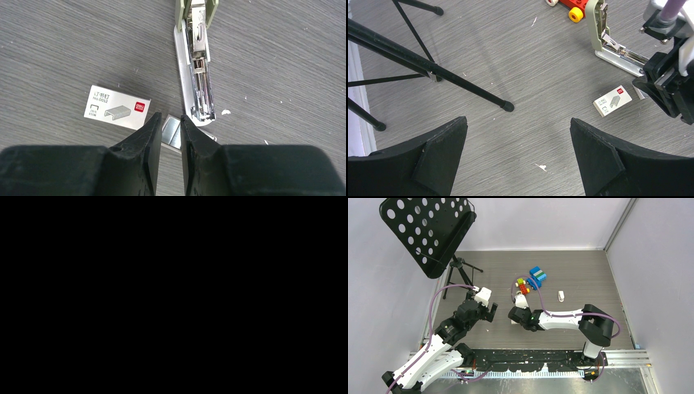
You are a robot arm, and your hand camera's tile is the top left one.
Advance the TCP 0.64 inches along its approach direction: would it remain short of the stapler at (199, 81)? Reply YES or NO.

YES.

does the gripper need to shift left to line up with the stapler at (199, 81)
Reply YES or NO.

NO.

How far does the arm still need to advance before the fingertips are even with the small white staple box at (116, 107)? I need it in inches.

0.6

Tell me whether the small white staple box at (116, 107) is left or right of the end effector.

left

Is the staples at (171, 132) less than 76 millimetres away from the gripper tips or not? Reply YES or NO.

YES.

